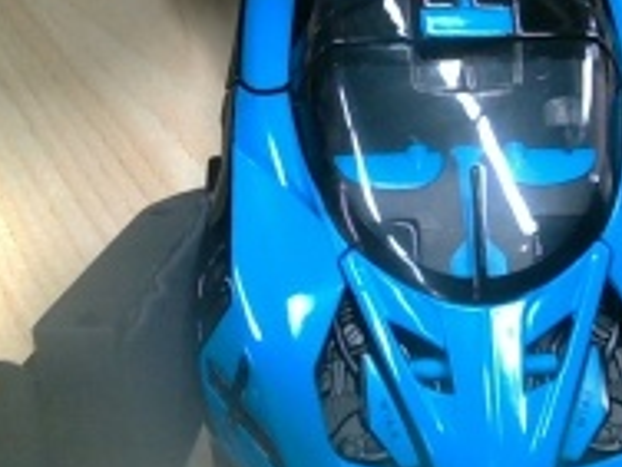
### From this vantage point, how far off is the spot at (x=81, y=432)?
69mm

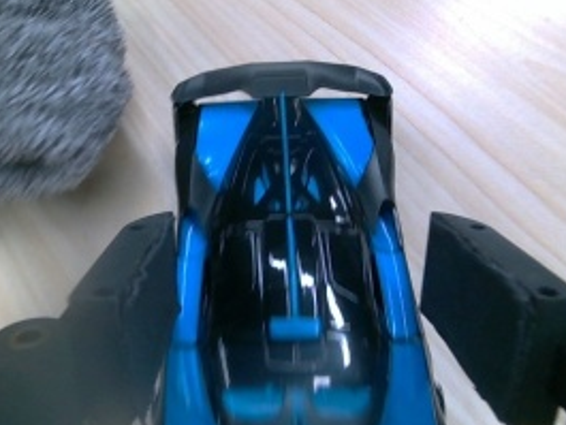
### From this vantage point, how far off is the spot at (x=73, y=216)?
158mm

